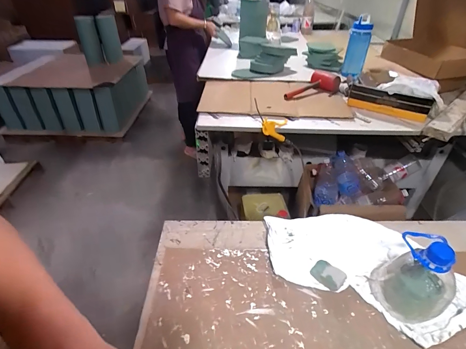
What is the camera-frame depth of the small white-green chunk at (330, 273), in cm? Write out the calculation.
Edge pixels: (313, 265), (342, 285)
Actual size parallel to the image plane ≈ 6.2 cm
Size in pixels = √((342 − 313)² + (285 − 265)²) = 35 px
Focal length ≈ 280 px
Depth = focal length × actual size / size in pixels = 280 × 6.2 / 35 = 49.6 cm
